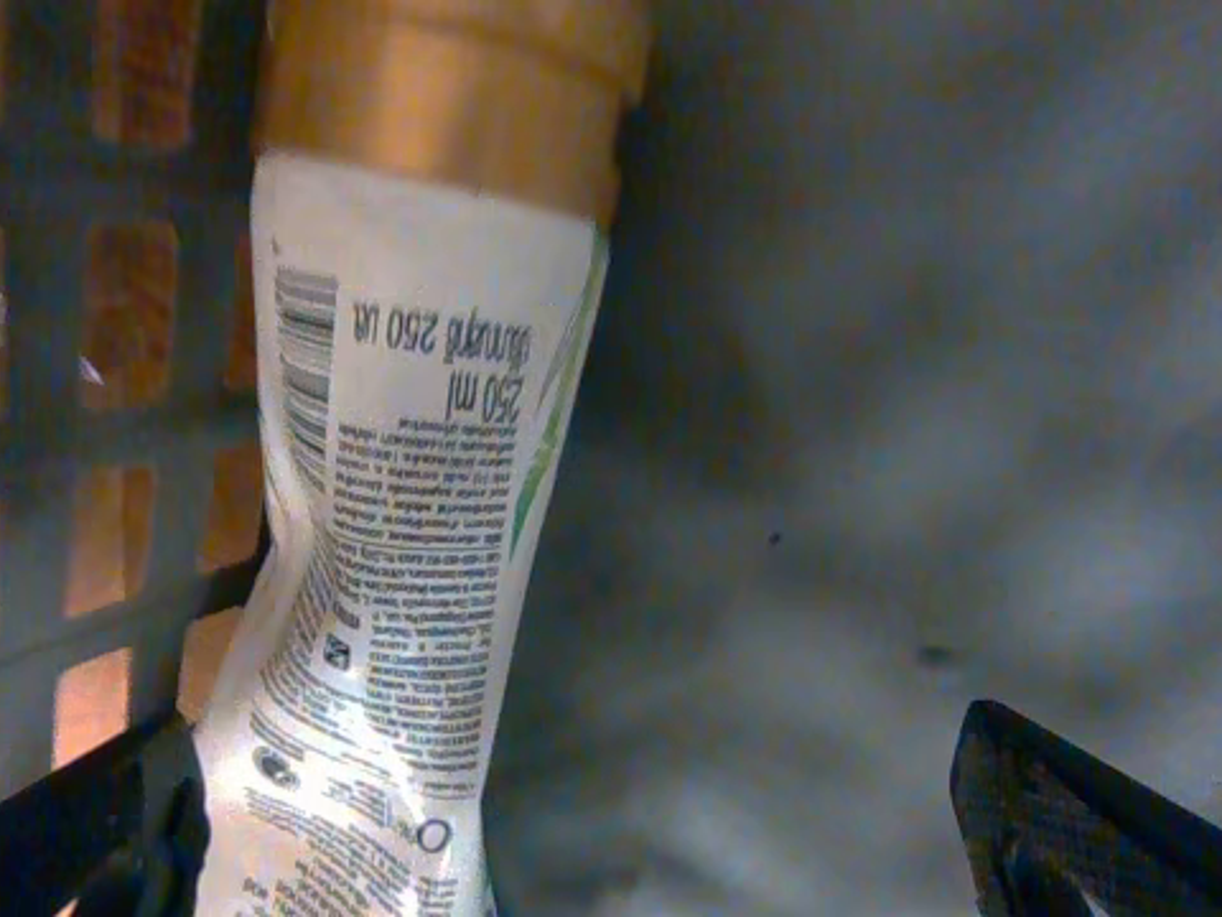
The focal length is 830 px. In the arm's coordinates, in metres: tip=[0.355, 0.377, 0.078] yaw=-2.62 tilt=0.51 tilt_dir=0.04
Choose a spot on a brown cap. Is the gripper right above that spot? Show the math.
Brown cap: pixel (464, 92)
Where the gripper would land: (719, 586)
Gap right in the image: about -0.019 m
Gap up in the image: about 0.075 m
Image right, in the arm's axes = (cos(yaw), sin(yaw)) = (cos(-2.62), sin(-2.62)) = (-0.867, -0.498)
Image up, in the arm's axes = (-sin(yaw), cos(yaw)) = (0.498, -0.867)
Move = gap right * image right + gap up * image up = -0.019 * (-0.867, -0.498) + 0.075 * (0.498, -0.867) = (0.054, -0.056) m
New position = tip + move = (0.355, 0.377) + (0.054, -0.056) = (0.409, 0.321) m
Length of the move = sqrt(0.054^2 + (-0.056)^2) = 0.078 m
Lined up (within 0.02 m)? 0.078 >= 0.02, so no
